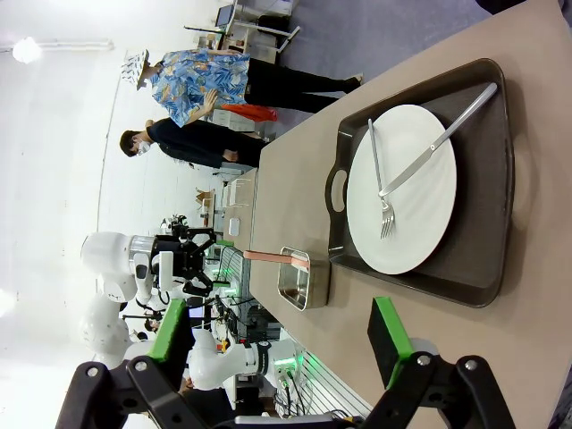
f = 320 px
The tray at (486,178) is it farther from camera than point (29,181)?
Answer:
no
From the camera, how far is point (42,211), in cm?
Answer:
381.0
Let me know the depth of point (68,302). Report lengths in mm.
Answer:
3966
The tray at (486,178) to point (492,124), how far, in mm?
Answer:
66
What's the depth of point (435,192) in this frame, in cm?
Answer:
39.8
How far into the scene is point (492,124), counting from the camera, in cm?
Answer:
32.0
